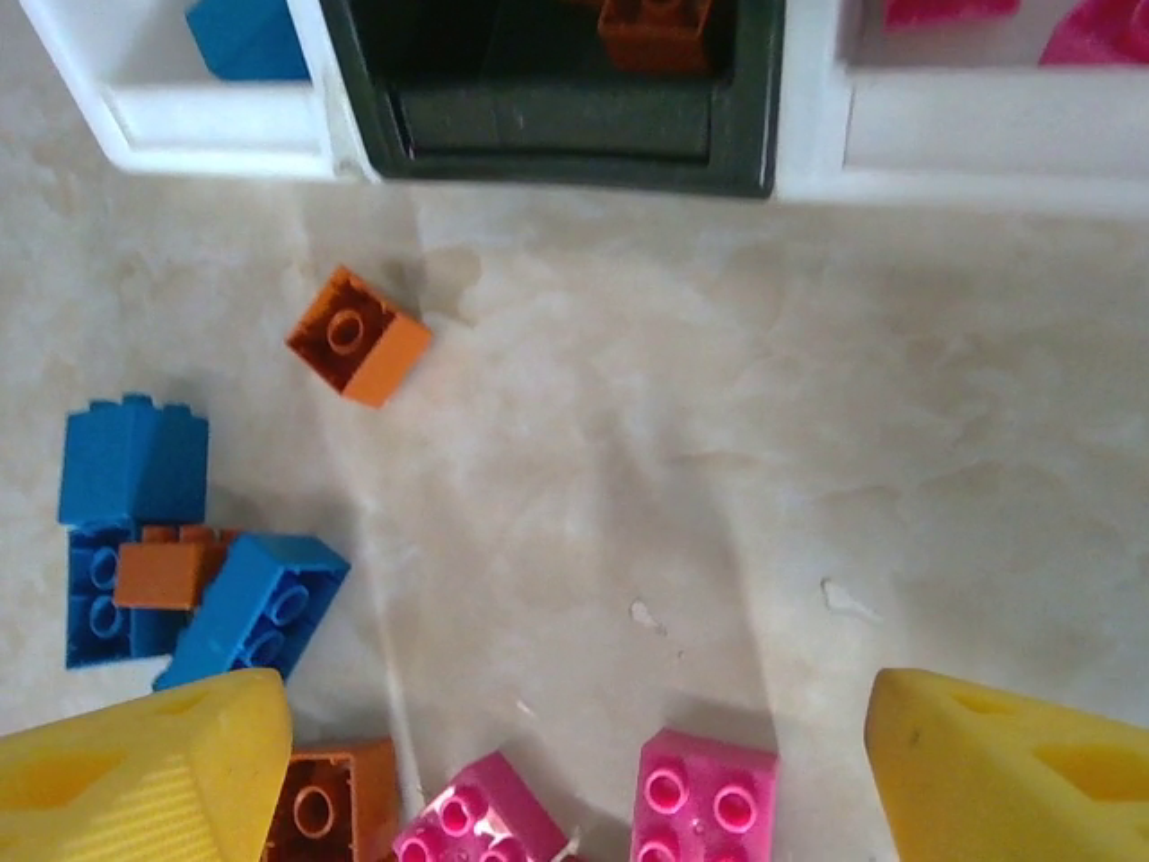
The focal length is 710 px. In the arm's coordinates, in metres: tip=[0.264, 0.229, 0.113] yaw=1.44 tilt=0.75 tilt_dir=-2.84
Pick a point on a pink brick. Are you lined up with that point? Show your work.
Pink brick: at (704, 798)
Spot straight below the gripper: (717, 650)
Gap right in the picture ≈ -0.001 m
Gap up in the picture ≈ -0.032 m
Picture right, in the arm's axes = (cos(yaw), sin(yaw)) = (cos(1.44), sin(1.44)) = (0.130, 0.991)
Picture up, in the arm's axes = (-sin(yaw), cos(yaw)) = (-0.991, 0.130)
Move = gap right × picture right + gap up × picture up = -0.001 × (0.130, 0.991) + (-0.032) × (-0.991, 0.130) = (0.032, -0.005) m
New position = tip + move = (0.264, 0.229) + (0.032, -0.005) = (0.296, 0.224) m
Distance to move = √(0.032² + (-0.005)²) = 0.032 m
Lined up (within 0.02 m)? 0.032 ≥ 0.02, so no
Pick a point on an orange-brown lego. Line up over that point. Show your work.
Orange-brown lego: at (352, 336)
Spot straight below the gripper: (717, 650)
Gap right in the picture ≈ -0.106 m
Gap up in the picture ≈ 0.094 m
Picture right, in the arm's axes = (cos(yaw), sin(yaw)) = (cos(1.44), sin(1.44)) = (0.130, 0.991)
Picture up, in the arm's axes = (-sin(yaw), cos(yaw)) = (-0.991, 0.130)
Move = gap right × picture right + gap up × picture up = -0.106 × (0.130, 0.991) + 0.094 × (-0.991, 0.130) = (-0.107, -0.093) m
New position = tip + move = (0.264, 0.229) + (-0.107, -0.093) = (0.157, 0.136) m
Distance to move = √((-0.107)² + (-0.093)²) = 0.142 m
Lined up before the move (within 0.02 m)? 0.142 ≥ 0.02, so no
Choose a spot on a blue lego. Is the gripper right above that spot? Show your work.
Blue lego: at (270, 597)
Spot straight below the gripper: (717, 650)
Gap right in the picture ≈ -0.125 m
Gap up in the picture ≈ 0.014 m
Picture right, in the arm's axes = (cos(yaw), sin(yaw)) = (cos(1.44), sin(1.44)) = (0.130, 0.991)
Picture up, in the arm's axes = (-sin(yaw), cos(yaw)) = (-0.991, 0.130)
Move = gap right × picture right + gap up × picture up = -0.125 × (0.130, 0.991) + 0.014 × (-0.991, 0.130) = (-0.030, -0.122) m
New position = tip + move = (0.264, 0.229) + (-0.030, -0.122) = (0.234, 0.107) m
Distance to move = √((-0.030)² + (-0.122)²) = 0.126 m
Lined up (within 0.02 m)? 0.126 ≥ 0.02, so no
